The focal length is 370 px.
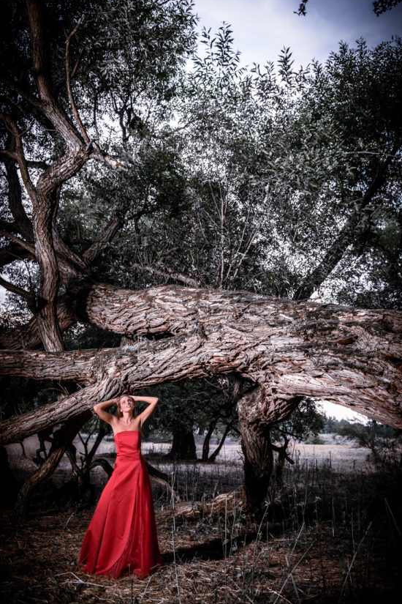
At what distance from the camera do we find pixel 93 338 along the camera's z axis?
1259 cm

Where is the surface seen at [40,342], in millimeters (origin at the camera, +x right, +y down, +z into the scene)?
(-3482, 887, 8085)

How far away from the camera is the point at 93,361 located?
6.05 metres

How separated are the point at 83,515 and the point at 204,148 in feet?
26.2

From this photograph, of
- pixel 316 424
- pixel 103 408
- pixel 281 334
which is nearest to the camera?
pixel 281 334

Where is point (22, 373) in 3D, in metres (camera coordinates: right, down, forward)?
(-2.99, 1.18, 6.24)

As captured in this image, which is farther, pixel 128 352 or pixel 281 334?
pixel 128 352

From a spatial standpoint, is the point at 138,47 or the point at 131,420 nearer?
the point at 131,420

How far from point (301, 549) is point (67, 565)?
3153 millimetres

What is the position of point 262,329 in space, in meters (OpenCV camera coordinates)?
(0.81, 0.37, 4.86)

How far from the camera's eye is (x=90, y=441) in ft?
101

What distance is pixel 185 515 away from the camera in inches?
263

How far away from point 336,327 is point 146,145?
20.6 feet

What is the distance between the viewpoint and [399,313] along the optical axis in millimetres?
4177

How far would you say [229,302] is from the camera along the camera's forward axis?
5.51m

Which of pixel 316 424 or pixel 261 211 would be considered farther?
pixel 316 424

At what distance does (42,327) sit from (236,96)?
20.2 ft

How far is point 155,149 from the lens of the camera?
872 cm

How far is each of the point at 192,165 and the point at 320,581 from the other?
26.0 feet

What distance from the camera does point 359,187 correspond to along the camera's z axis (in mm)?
9719

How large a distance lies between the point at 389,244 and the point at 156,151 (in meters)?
10.4

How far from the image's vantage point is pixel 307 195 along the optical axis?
7.25 metres

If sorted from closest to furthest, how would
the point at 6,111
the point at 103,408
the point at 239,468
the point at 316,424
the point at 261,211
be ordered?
the point at 103,408 < the point at 261,211 < the point at 6,111 < the point at 316,424 < the point at 239,468
